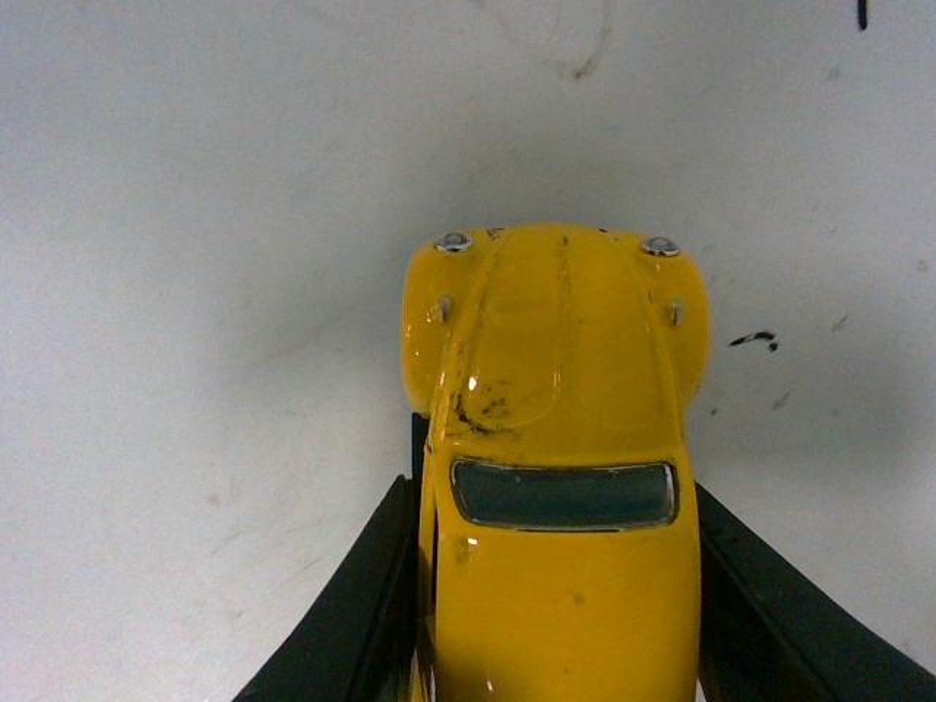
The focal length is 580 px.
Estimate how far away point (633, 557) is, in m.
0.07
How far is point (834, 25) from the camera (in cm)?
11.2
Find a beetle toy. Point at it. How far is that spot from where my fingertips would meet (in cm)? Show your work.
Where the fingertips would meet: pixel (514, 488), depth ~ 10.0 cm
Beetle toy: pixel (556, 439), depth ~ 7.7 cm
Forward = object depth - fingertip depth = 7.7 - 10.0 = -2.3 cm
Right of the fingertips ~ 0.4 cm
Down from the fingertips ~ -1.2 cm
Straight-line distance = sqrt(forward**2 + right**2 + down**2) = sqrt((-2.3)**2 + 0.4**2 + (-1.2)**2) = 2.6 cm
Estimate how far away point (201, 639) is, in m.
0.11
